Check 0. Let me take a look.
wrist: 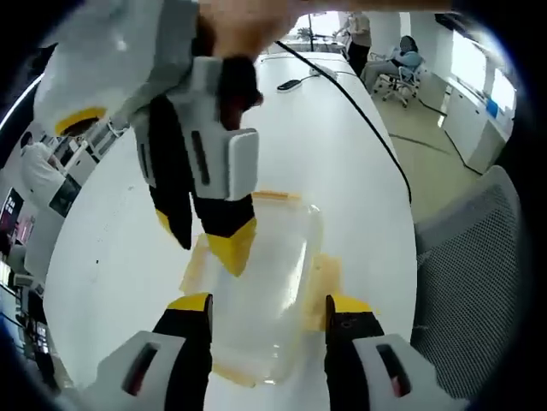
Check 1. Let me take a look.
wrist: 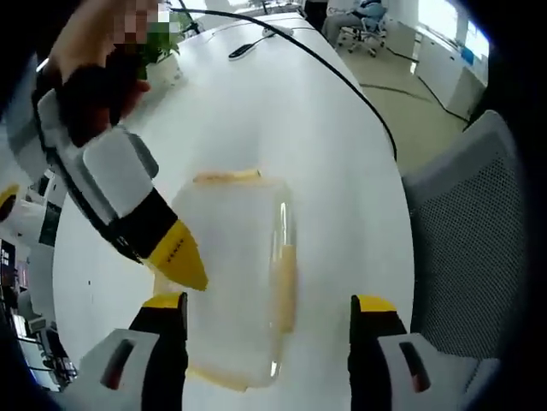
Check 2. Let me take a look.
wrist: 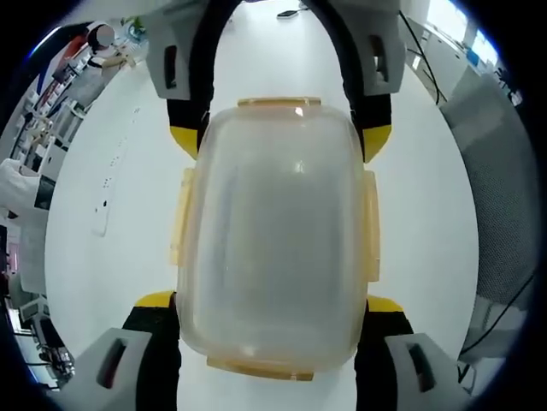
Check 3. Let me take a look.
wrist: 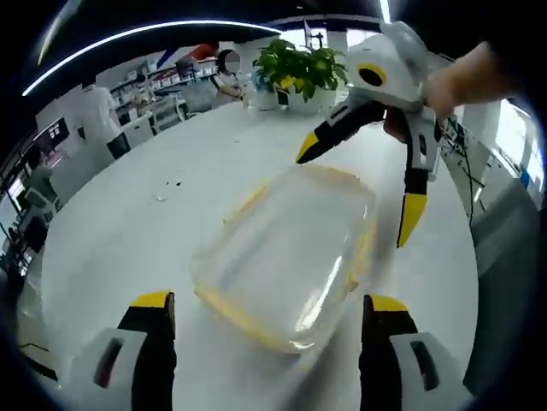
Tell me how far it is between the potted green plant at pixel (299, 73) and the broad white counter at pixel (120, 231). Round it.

0.69 metres

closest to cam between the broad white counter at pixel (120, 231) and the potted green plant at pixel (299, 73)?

The broad white counter

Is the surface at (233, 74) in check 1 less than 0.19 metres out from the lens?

No

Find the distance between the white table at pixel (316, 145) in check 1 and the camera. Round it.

0.23 metres

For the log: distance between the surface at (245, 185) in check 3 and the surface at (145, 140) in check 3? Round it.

2.81 metres

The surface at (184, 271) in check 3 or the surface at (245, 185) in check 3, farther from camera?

The surface at (245, 185) in check 3

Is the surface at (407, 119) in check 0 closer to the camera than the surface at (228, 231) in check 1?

No

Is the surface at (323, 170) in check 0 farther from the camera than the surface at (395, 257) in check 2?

Yes

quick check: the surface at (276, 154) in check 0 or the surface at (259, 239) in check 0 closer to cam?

The surface at (259, 239) in check 0

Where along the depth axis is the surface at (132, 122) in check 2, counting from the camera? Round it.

0.25 metres

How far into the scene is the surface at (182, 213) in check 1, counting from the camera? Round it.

0.23 metres

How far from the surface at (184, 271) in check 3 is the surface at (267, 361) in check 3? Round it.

0.14 metres

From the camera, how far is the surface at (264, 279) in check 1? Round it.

0.19 metres

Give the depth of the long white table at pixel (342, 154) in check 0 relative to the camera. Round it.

0.30 metres

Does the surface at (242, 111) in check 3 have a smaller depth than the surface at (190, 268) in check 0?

No

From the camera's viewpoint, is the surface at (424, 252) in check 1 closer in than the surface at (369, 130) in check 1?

Yes

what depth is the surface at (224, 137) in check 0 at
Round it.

0.07 metres

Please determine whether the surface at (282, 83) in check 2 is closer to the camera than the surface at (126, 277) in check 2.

No

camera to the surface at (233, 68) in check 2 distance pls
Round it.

0.25 metres

